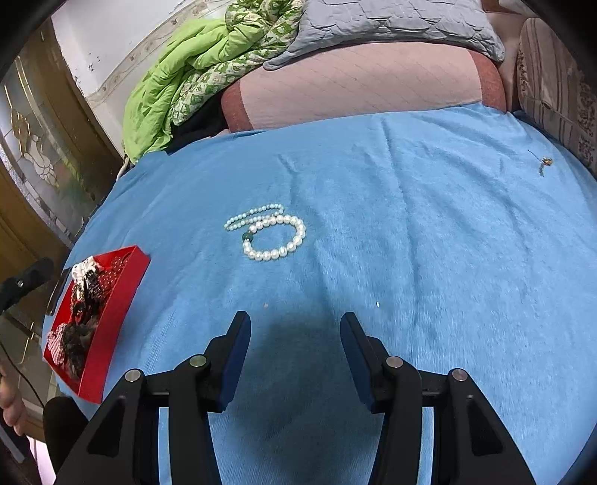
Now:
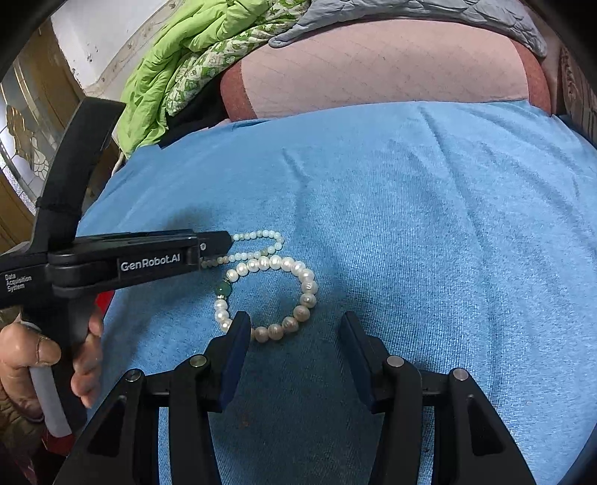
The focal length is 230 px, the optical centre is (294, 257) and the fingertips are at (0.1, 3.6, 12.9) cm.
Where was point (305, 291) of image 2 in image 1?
[298, 230]
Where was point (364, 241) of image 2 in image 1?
[333, 203]
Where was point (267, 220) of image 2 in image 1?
[272, 198]
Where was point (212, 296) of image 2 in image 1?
[240, 242]
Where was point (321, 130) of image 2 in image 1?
[306, 139]
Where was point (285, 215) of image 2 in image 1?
[283, 194]
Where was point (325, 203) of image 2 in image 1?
[309, 186]
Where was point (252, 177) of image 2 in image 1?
[257, 173]
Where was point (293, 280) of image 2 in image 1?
[291, 227]
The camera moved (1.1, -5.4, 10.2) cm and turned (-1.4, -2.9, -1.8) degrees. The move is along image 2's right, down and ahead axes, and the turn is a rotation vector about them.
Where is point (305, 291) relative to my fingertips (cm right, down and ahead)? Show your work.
Same point in image 1: (298, 230)
Lens distortion: small
Without the rotation = (298, 230) rotated by (1.4, 2.9, 1.8) degrees = (311, 225)
Shift in y = 225 - 291 = -66 px
Pixels from centre = 225 - 257 = -32 px
Depth = (focal length × move down - pixels from centre × move ahead) / shift = (230 × (-5.4) - (-32) × 10.2) / (-66) = (-1242 - (-326.4)) / (-66) = -915.6 / (-66) = 13.9 cm
Right of the camera = (x - centre x) × depth / focal length = (305 - 294) × 13.9 / 230 = 0.7 cm
Down from the camera = (y - centre y) × depth / focal length = (291 - 257) × 13.9 / 230 = 2.1 cm
Offset = (right, down, depth) - fingertips = (0.7, 2.1, 13.9) - (0.1, 3.6, 12.9) = (0.6, -1.5, 1.0) cm
Between the fingers? maybe
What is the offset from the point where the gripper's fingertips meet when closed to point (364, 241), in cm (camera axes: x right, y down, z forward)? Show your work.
Same point in image 1: (333, 203)
Lens distortion: small
Without the rotation = (333, 203) rotated by (1.4, 2.9, 1.8) degrees = (347, 198)
Shift in y = 198 - 241 = -43 px
Pixels from centre = 198 - 257 = -59 px
Depth = (focal length × move down - pixels from centre × move ahead) / shift = (230 × (-5.4) - (-59) × 10.2) / (-43) = (-1242 - (-601.8)) / (-43) = -640.2 / (-43) = 14.9 cm
Right of the camera ≈ 4.7 cm
Down from the camera ≈ -1.0 cm
Offset = (right, down, depth) - fingertips = (4.7, -1.0, 14.9) - (0.1, 3.6, 12.9) = (4.6, -4.6, 2.0) cm
Between the fingers? no
